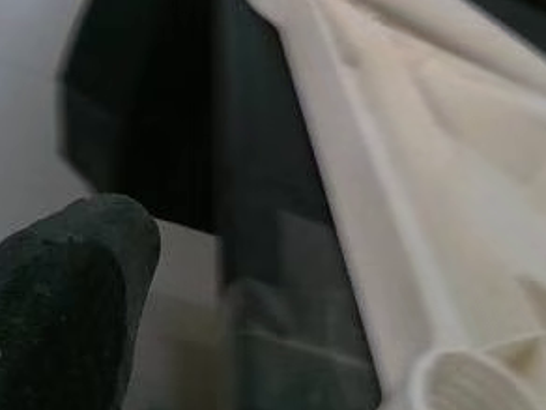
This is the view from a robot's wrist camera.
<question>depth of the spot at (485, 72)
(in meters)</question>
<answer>around 0.512 meters</answer>
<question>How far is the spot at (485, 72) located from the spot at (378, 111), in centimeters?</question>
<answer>around 10.9 centimeters</answer>
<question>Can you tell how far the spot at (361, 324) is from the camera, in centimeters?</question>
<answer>around 31.4 centimeters</answer>
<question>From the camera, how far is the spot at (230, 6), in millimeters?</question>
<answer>around 494 millimeters</answer>
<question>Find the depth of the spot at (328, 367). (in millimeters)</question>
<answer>around 288 millimeters</answer>
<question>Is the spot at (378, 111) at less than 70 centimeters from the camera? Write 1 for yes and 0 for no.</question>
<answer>1</answer>
